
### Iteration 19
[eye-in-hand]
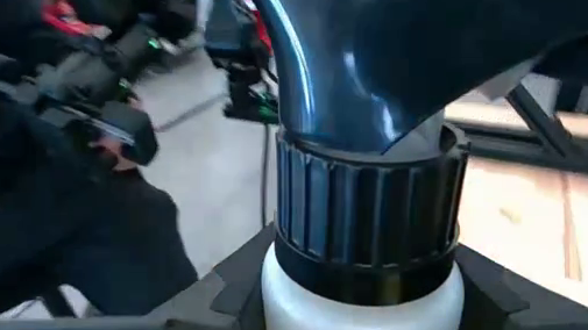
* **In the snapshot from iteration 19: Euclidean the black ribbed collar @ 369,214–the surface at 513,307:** 2.8 centimetres

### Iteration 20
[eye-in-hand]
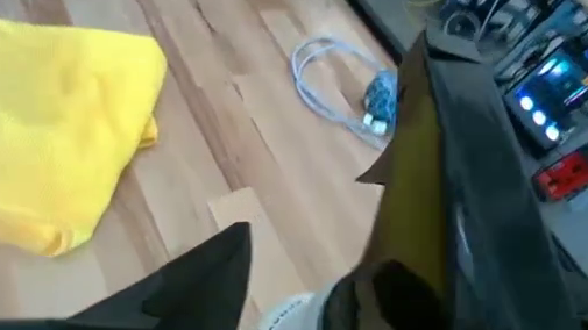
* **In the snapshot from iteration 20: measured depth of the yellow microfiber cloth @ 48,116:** 28.7 centimetres

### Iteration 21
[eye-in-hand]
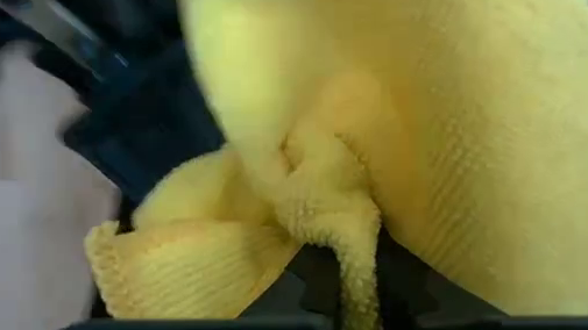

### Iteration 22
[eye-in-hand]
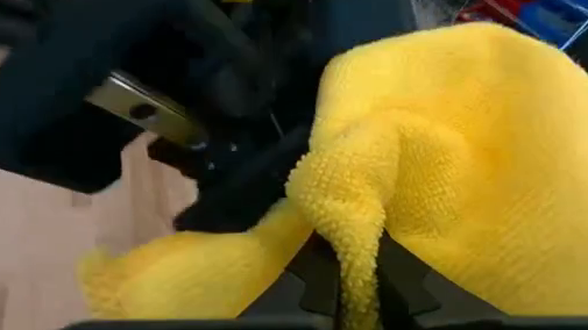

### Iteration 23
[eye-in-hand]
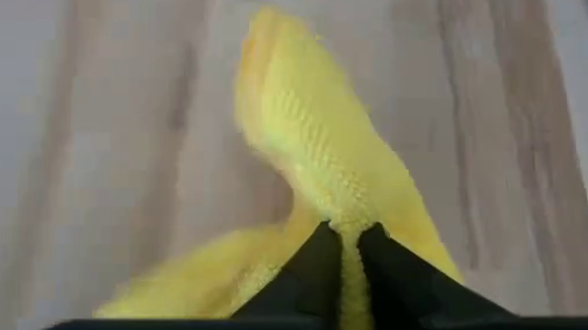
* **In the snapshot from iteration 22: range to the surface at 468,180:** 10.2 centimetres
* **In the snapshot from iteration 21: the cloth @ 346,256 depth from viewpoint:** 7.8 centimetres
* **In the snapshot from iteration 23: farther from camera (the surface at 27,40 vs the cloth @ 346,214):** the surface at 27,40
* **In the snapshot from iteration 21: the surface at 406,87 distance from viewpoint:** 9.4 centimetres
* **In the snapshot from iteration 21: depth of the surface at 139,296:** 9.3 centimetres
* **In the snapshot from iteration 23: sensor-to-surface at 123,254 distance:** 13.5 centimetres
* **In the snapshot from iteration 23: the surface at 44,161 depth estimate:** 14.4 centimetres
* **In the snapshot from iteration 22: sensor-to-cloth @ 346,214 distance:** 8.6 centimetres
